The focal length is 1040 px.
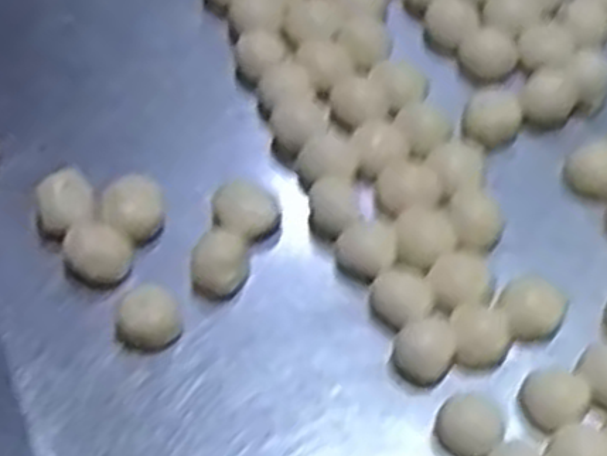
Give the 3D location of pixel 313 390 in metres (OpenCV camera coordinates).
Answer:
(0.007, 0.111, 0.704)

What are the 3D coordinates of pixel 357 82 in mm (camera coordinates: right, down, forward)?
(43, -115, 844)

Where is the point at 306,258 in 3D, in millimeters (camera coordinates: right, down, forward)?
(2, 23, 761)

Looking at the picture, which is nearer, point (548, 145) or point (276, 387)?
point (276, 387)

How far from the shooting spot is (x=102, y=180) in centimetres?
78.9

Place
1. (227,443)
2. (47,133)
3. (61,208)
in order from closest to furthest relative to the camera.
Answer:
1. (227,443)
2. (61,208)
3. (47,133)

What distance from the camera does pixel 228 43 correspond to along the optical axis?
2.888 feet

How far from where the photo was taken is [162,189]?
2.604 ft

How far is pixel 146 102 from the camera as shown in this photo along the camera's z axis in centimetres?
85.7

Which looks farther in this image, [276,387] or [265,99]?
[265,99]

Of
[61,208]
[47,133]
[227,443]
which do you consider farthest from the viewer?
[47,133]

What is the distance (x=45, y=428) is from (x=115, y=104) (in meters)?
0.285

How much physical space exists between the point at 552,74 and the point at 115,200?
1.170 ft

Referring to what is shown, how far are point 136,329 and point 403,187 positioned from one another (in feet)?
0.733

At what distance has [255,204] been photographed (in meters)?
0.767

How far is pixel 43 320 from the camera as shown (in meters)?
0.740

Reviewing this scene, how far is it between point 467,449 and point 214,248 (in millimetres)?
225

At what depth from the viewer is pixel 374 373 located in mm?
716

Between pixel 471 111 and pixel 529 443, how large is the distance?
276 mm

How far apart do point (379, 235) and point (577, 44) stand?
0.817 ft

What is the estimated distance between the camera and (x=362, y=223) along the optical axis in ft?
2.493

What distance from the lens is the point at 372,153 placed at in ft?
2.610

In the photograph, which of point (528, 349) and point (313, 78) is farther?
point (313, 78)
